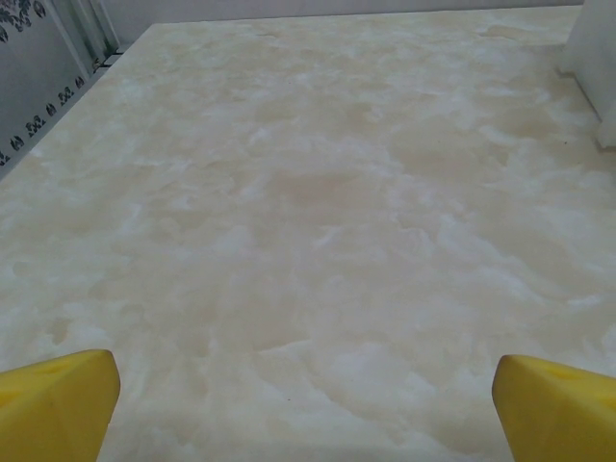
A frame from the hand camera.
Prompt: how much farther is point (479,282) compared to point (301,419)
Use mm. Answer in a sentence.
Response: It's 31 mm deeper.

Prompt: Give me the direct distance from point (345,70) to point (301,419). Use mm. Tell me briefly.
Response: Just about 273 mm.

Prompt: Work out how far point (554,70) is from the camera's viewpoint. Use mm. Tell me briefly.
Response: 287 mm from the camera.

